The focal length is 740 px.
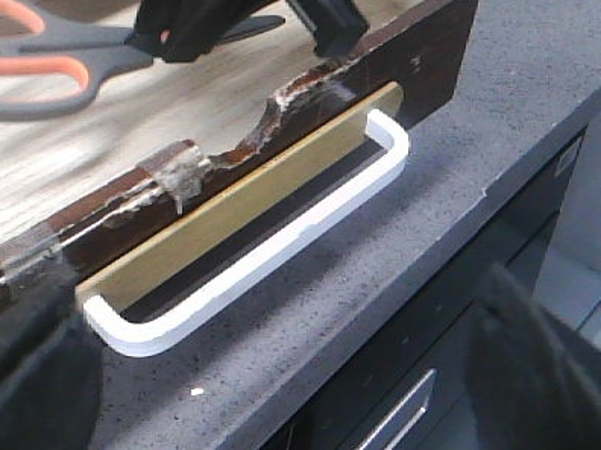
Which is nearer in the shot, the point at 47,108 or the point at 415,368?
the point at 47,108

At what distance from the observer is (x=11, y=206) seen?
34.9 cm

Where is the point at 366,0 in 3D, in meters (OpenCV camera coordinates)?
(0.038, -0.128, 0.418)

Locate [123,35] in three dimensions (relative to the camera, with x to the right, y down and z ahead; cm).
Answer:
(-8.7, -9.3, 35.9)

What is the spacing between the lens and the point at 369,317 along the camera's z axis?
46.0 cm

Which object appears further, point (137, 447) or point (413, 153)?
point (413, 153)

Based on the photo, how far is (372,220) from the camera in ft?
1.624

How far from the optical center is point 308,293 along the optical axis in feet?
1.495

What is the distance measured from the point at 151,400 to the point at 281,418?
0.072m

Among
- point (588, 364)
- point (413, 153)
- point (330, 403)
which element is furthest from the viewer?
point (413, 153)

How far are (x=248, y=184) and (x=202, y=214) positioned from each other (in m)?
0.024

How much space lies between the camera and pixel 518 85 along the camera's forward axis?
1.935ft

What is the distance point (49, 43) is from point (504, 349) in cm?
30.7

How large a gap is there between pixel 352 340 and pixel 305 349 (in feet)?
0.127

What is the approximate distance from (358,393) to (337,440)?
0.043 meters

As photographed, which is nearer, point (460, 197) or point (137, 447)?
point (137, 447)

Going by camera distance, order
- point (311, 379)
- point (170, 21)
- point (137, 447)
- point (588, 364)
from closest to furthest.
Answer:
point (588, 364) < point (170, 21) < point (137, 447) < point (311, 379)

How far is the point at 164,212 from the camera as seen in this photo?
0.280 meters

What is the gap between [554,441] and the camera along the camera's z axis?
89 millimetres

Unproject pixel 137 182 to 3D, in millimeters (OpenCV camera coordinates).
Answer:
(-59, -15, 268)

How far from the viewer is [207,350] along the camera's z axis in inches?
16.92

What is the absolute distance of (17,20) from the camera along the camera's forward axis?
1.229 ft
